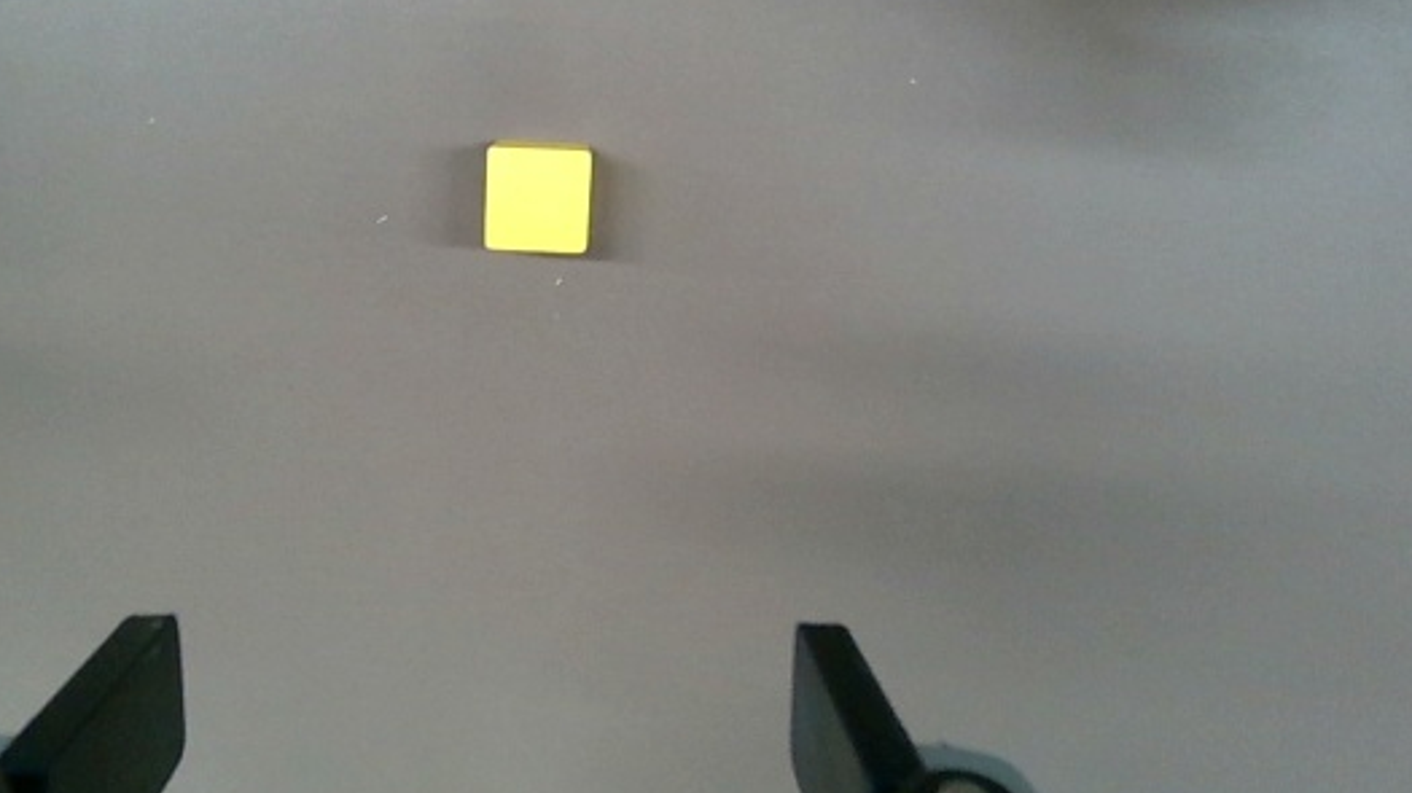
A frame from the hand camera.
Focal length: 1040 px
i need the depth for the yellow block at <536, 197>
50.5 cm.

Quick check: the yellow block at <536, 197> wider than 10 cm? Write 1 for yes and 0 for no.
0

